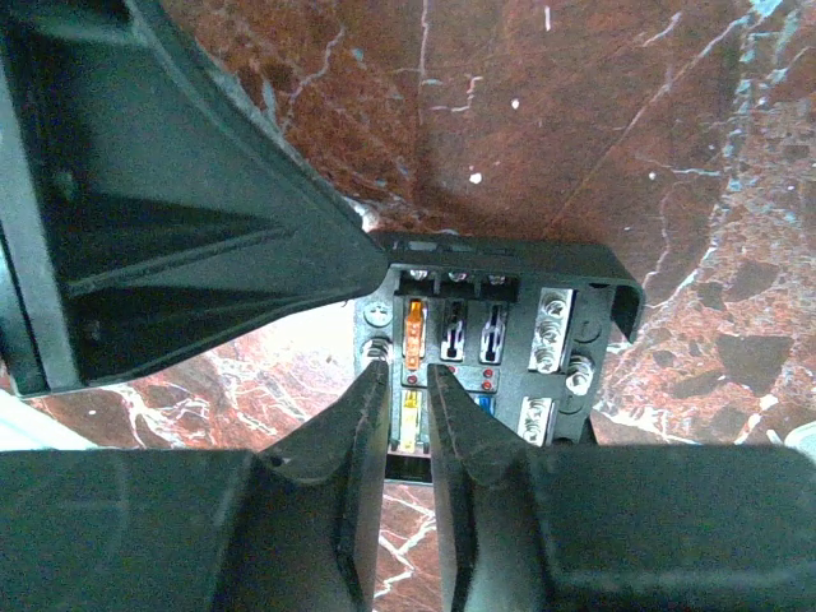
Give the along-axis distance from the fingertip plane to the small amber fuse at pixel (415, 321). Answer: 1.5 centimeters
